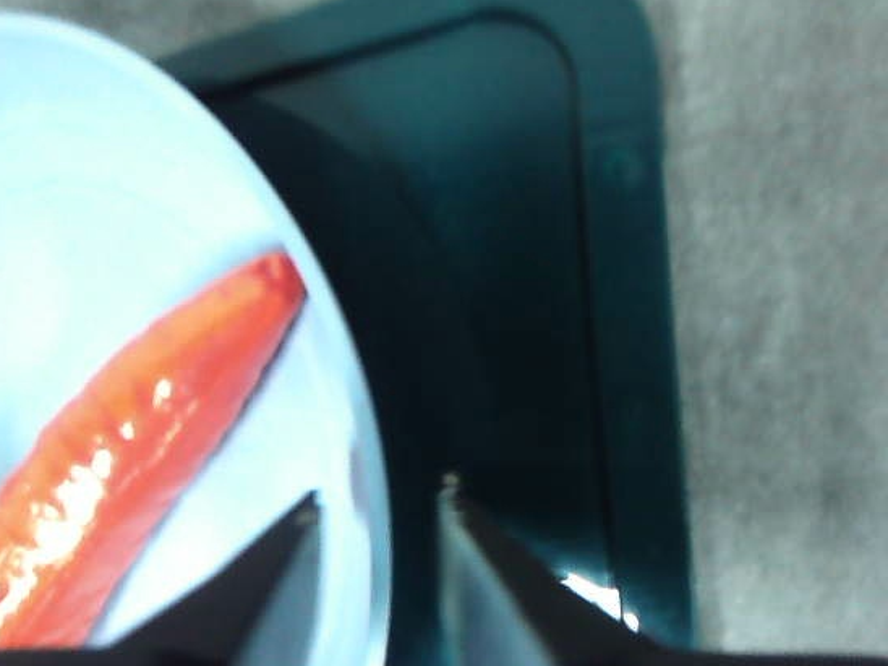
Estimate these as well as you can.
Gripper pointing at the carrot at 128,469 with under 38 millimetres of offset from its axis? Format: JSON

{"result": false}

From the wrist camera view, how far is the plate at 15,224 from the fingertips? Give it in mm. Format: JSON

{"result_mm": 124}

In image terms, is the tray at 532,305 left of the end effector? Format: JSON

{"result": false}

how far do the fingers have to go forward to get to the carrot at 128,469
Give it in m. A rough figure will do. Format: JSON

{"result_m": 0.02}

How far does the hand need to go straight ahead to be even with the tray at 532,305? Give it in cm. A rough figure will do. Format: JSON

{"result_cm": 2}

